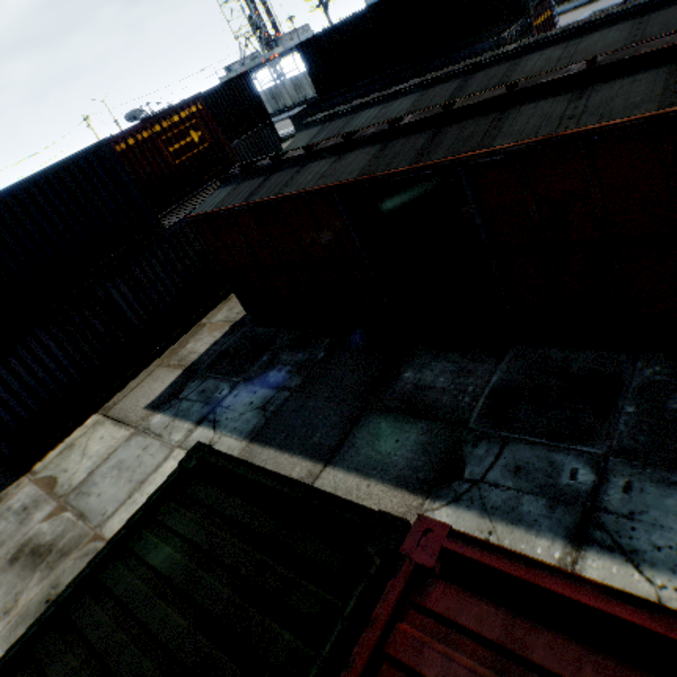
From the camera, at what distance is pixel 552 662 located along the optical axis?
8.57ft

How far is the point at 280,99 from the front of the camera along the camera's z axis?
57.5 metres

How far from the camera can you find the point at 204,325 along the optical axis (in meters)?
15.7

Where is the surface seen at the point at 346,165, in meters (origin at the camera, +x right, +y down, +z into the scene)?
(0.15, -3.29, 9.17)

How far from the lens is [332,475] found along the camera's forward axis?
8401 mm

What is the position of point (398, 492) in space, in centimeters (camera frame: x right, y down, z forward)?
(86, 216, 756)

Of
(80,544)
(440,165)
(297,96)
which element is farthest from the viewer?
(297,96)

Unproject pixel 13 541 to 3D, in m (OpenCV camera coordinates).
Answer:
(-6.71, 4.09, 10.96)

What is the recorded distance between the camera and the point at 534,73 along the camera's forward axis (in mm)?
8986

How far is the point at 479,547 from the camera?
3076 millimetres

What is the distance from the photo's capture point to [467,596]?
9.90 ft

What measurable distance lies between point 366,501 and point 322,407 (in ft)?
8.33

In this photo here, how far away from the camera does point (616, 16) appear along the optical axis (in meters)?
8.85

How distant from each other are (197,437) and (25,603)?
3.82 meters

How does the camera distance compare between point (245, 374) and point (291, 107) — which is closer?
point (245, 374)

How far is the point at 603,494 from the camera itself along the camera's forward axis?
6.21m

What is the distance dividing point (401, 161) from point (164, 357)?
10.0 meters

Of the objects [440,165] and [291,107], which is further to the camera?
[291,107]

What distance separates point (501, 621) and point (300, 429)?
6.98m

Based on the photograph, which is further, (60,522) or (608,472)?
(60,522)

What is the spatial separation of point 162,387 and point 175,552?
9.85 m

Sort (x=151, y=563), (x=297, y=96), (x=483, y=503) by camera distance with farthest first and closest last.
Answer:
(x=297, y=96)
(x=483, y=503)
(x=151, y=563)

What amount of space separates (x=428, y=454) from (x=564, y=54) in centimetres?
772
